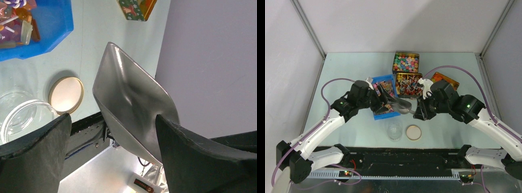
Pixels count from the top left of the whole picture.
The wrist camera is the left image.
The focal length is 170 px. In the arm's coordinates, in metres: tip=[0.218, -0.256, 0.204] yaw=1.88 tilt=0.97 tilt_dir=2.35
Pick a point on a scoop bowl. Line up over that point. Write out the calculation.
Scoop bowl: at (132, 104)
Going straight down, the gripper lands at: (5, 69)
Gap right in the picture ≈ 0.041 m
Gap up in the picture ≈ -0.009 m
Picture right, in the arm's axes = (cos(yaw), sin(yaw)) = (cos(1.88), sin(1.88)) = (-0.304, 0.953)
Picture up, in the arm's axes = (-sin(yaw), cos(yaw)) = (-0.953, -0.304)
Move = gap right × picture right + gap up × picture up = 0.041 × (-0.304, 0.953) + (-0.009) × (-0.953, -0.304) = (-0.004, 0.042) m
Goal = tip + move = (0.218, -0.256) + (-0.004, 0.042) = (0.214, -0.214) m
Distance to move = √((-0.004)² + 0.042²) = 0.042 m
Lined up to begin with (within 0.02 m)? 0.042 ≥ 0.02, so no
